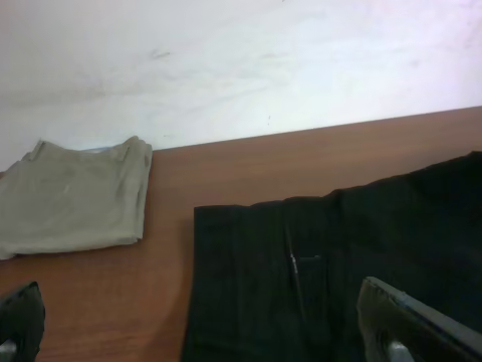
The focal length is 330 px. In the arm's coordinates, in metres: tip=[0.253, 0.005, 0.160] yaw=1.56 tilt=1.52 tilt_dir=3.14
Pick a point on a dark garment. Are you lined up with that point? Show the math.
Dark garment: pixel (421, 230)
Spot straight below the gripper: below the picture
Error right in the picture ≈ 0.216 m
Error up in the picture ≈ 0.210 m
Picture right, in the arm's axes = (cos(yaw), sin(yaw)) = (cos(1.56), sin(1.56)) = (0.011, 1.000)
Picture up, in the arm's axes = (-sin(yaw), cos(yaw)) = (-1.000, 0.011)
Move = error right × picture right + error up × picture up = 0.216 × (0.011, 1.000) + 0.210 × (-1.000, 0.011) = (-0.208, 0.218) m
Goal = tip + move = (0.253, 0.005) + (-0.208, 0.218) = (0.045, 0.223) m
Distance to move = √((-0.208)² + 0.218²) = 0.301 m
Lined up (within 0.02 m)? 0.301 ≥ 0.02, so no
